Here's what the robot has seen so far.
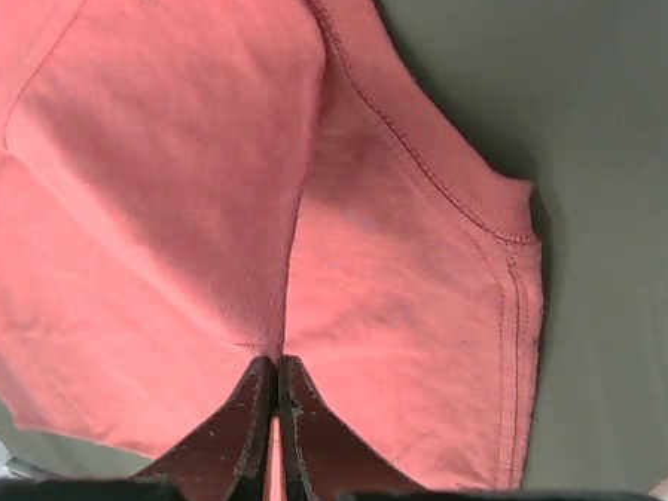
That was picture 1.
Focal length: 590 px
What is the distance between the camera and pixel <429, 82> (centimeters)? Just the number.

18.4

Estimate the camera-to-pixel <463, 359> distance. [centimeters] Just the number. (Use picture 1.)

23.2

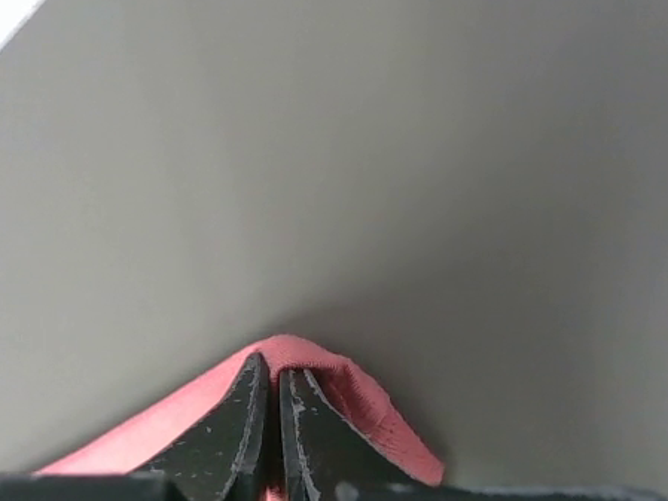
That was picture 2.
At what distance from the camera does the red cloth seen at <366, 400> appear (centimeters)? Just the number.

13.9

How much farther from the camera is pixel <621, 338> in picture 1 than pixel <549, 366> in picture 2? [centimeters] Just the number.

7.3

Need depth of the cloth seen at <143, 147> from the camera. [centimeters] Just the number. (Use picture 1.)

25.0

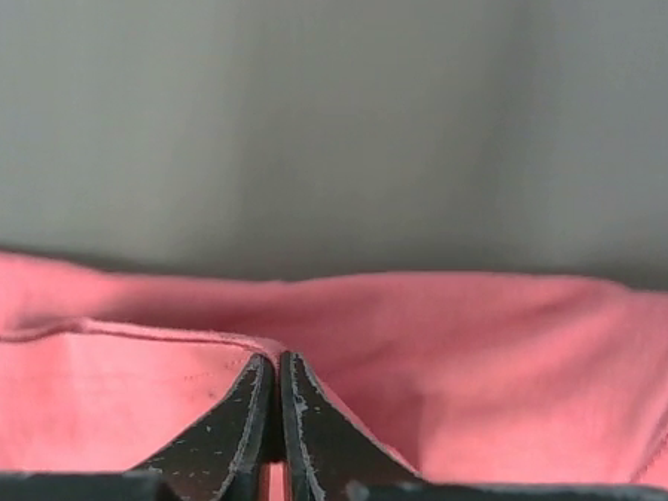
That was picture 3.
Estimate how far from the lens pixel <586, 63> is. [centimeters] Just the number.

15.6

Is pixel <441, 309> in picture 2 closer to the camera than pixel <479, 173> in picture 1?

Yes

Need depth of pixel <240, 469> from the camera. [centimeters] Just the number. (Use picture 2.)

7.6

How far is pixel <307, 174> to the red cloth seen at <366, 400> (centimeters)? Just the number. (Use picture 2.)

5.8

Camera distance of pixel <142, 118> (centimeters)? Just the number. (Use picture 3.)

19.9

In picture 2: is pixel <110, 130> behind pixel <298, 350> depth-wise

Yes

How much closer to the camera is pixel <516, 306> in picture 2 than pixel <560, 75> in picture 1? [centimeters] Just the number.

3.9

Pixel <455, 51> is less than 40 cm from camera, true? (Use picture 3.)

Yes

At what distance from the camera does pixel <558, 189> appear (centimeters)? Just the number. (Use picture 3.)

16.3

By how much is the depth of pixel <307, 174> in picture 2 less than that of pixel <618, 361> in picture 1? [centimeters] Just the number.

5.1

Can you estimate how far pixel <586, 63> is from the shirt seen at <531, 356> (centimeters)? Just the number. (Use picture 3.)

7.9

